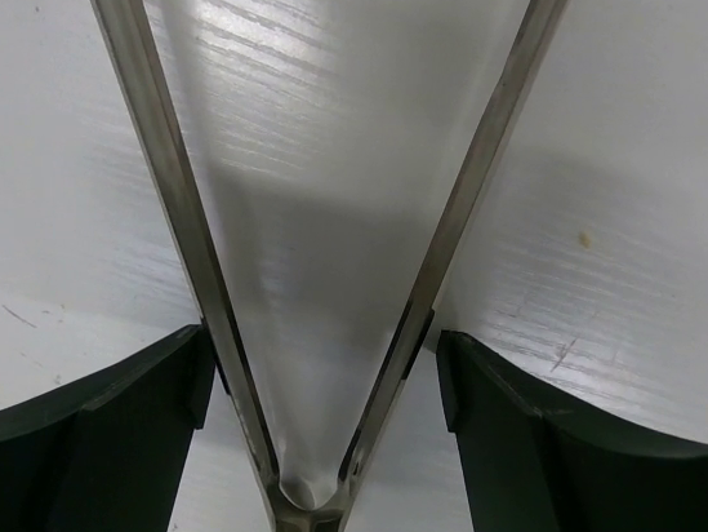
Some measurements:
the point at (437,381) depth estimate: 15.5 cm
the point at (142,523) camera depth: 10.4 cm
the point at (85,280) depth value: 14.6 cm
